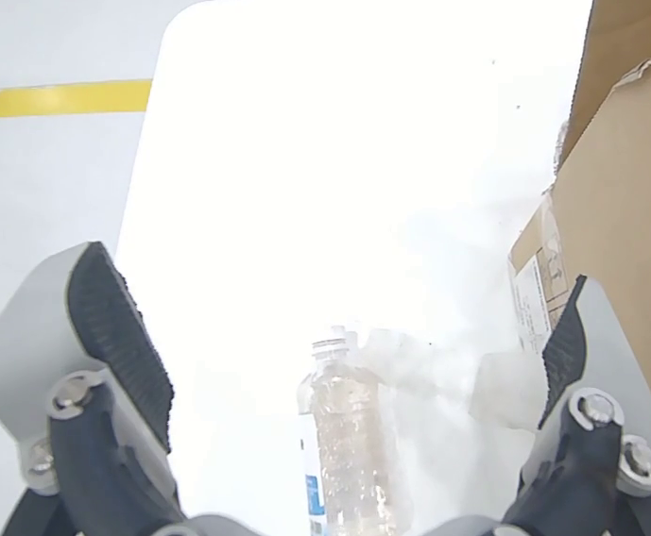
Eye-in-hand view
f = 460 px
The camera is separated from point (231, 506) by 15.5 in.
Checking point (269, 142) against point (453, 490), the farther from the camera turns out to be point (269, 142).
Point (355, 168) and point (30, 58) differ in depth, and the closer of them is point (355, 168).
